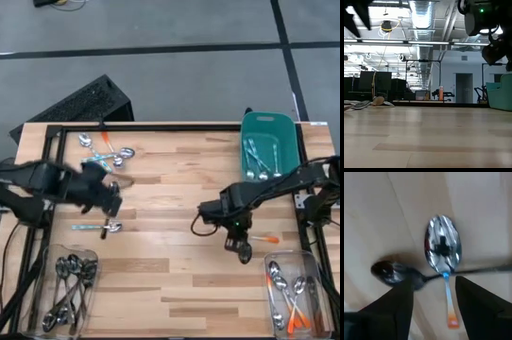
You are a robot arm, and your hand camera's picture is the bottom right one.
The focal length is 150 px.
In the wrist view, the vertical jog that puts the tool tip in line with the orange-handled spoon at (x=442, y=249) is 1.2 centimeters up.
The approach-axis offset between the TCP and the orange-handled spoon at (x=442, y=249) is 4.3 centimeters.
Relative to the end effector, the dark spoon at (x=392, y=272) falls on the left.
Centering the tool tip on the orange-handled spoon at (x=442, y=249) calls for a sideways translation of 1.0 centimeters to the right.
The forward distance from the fingertips along the tool axis to the dark spoon at (x=392, y=272) is 5.2 centimeters.
